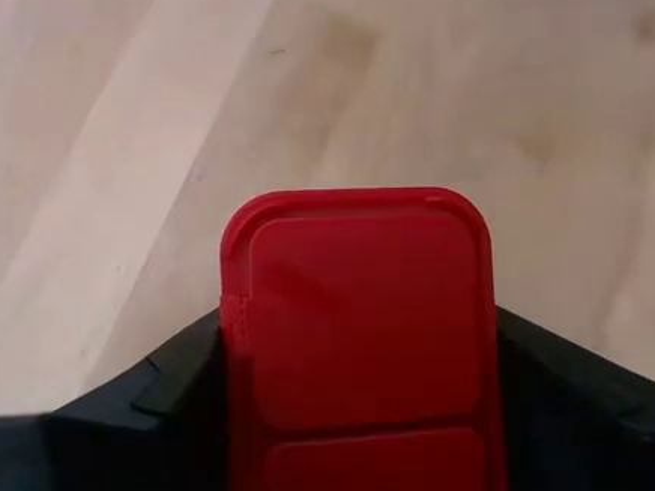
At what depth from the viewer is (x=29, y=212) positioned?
7.31 inches

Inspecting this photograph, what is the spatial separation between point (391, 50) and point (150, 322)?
0.15 meters

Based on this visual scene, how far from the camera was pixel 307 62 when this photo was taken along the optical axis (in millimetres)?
210

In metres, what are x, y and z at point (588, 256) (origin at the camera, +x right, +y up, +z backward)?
(0.116, -0.005, -0.221)

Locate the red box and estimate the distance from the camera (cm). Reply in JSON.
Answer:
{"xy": [359, 326], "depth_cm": 8.2}

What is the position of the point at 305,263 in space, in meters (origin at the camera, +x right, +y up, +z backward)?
(-0.004, -0.003, -0.082)

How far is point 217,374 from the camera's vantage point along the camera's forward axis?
0.08m

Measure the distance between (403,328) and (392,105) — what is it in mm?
152

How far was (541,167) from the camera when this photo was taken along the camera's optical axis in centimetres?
22.2

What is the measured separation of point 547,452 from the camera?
74 millimetres

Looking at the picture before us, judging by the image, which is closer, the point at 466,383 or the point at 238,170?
the point at 466,383

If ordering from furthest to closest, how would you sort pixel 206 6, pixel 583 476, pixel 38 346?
pixel 206 6 → pixel 38 346 → pixel 583 476

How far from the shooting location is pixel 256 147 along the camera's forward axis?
202 mm

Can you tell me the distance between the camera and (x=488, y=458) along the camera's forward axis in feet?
0.28

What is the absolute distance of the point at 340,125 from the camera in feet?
0.69

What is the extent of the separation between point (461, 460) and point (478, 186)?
15.4 cm

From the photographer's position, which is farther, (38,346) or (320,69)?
(320,69)

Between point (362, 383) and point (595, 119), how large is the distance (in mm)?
206
